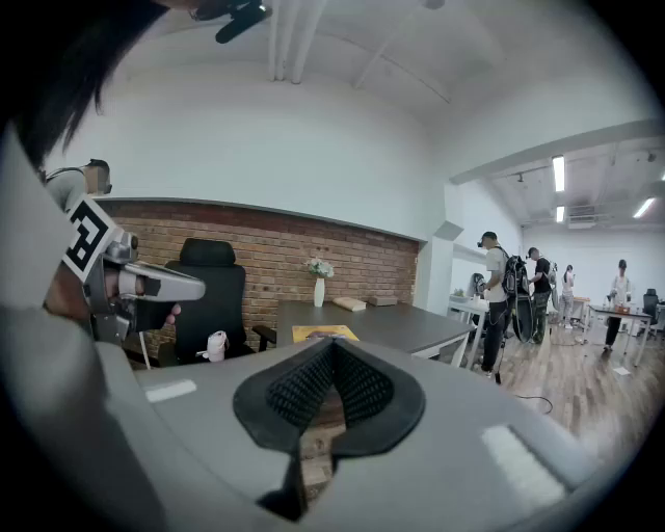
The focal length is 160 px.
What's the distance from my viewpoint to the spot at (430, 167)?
The camera is 1.533 m from the spot at (430, 167).

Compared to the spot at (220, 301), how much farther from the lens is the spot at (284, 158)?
Close to 0.134 m.

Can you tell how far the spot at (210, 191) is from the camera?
Roughly 0.844 m.

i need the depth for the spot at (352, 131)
Approximately 1.184 m.

